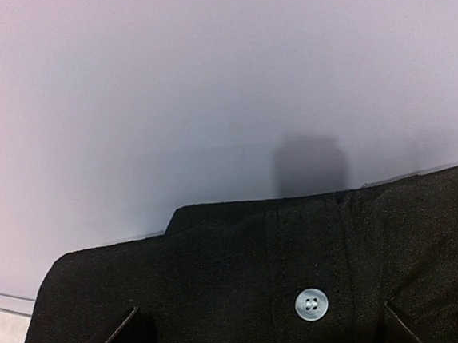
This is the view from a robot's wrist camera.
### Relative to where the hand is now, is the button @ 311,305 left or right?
Right

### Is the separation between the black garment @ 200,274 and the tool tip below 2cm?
No

